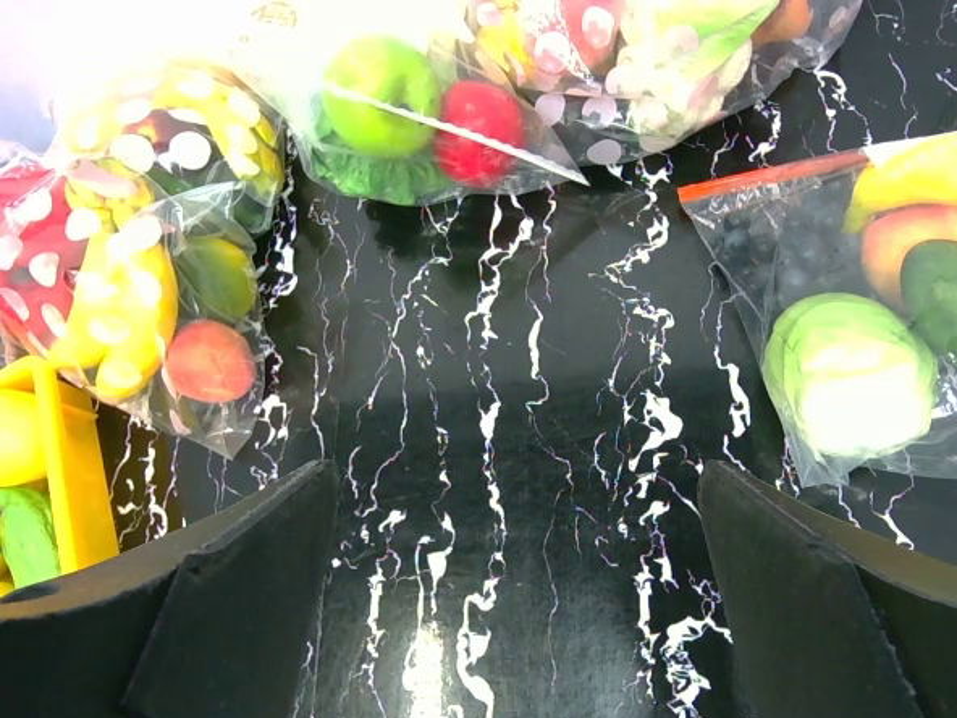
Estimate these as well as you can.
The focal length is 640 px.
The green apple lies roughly 36cm from the fingertips.
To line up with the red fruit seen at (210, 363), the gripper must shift left.
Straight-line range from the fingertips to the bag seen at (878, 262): 33cm.
